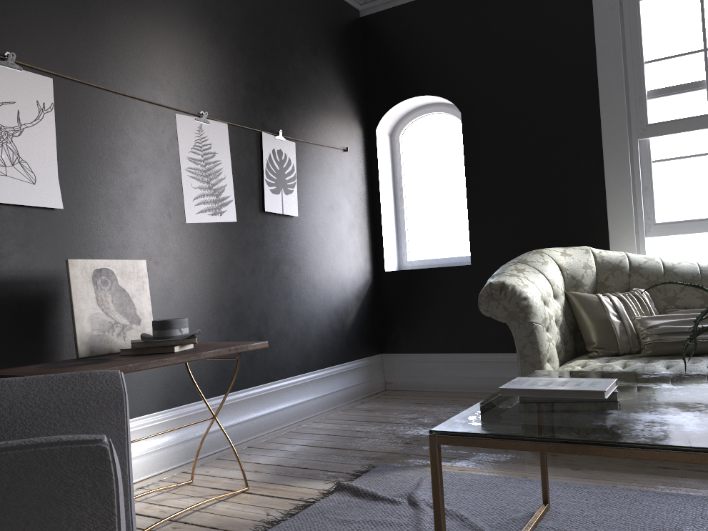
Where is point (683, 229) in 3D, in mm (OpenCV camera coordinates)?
(2359, -260, 4551)

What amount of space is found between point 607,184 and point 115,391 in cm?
422

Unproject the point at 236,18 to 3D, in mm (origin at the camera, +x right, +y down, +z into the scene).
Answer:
(-809, -1696, 4380)

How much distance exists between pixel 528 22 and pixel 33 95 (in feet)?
12.5

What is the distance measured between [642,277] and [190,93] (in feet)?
10.2

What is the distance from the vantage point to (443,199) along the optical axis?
19.4 feet

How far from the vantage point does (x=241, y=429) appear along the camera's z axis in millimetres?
4054

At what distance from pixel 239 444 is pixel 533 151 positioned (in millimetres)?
3210

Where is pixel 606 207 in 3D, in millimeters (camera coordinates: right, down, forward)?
(1936, -442, 4864)

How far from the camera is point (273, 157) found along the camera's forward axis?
461 cm

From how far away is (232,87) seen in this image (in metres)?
4.29

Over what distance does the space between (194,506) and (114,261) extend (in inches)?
46.6

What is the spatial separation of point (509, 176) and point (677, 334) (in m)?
2.11

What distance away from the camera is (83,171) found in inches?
127

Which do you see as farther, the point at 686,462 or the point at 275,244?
the point at 275,244

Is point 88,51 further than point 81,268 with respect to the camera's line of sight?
Yes

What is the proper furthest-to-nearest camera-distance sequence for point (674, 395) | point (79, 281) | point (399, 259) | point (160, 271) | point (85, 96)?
point (399, 259) > point (160, 271) > point (85, 96) > point (79, 281) > point (674, 395)

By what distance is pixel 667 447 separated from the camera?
1361 millimetres

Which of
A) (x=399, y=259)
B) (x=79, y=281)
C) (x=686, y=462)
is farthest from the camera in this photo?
(x=399, y=259)

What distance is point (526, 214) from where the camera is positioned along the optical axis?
17.0 ft

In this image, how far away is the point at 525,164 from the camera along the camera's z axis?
204 inches

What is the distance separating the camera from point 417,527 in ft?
7.95

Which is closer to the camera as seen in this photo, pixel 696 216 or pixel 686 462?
pixel 686 462
